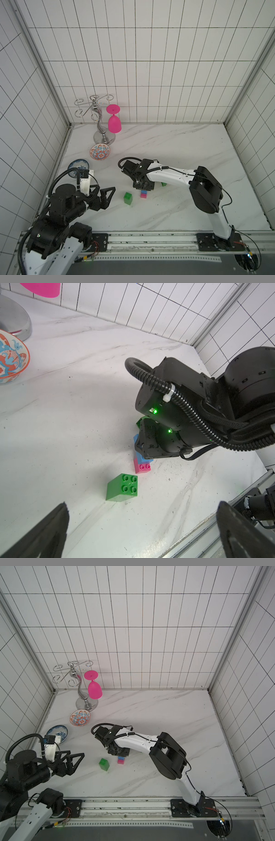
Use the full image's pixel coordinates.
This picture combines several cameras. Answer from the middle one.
How far laterally do the gripper fingers have to travel to be aligned with the loose green cube at (122, 487)? Report lengths in cm.
left by 2.3
How far to the side of the end effector does the pink cube at (142, 467) lie? Report lengths in cm.
right by 1.4
What is the distance between the camera and the loose green cube at (122, 487)? Report lengths in cm. Just the number.
25.2
Distance of the pink cube at (142, 467) from the lens? Report lengths in cm. Just the number.
35.0
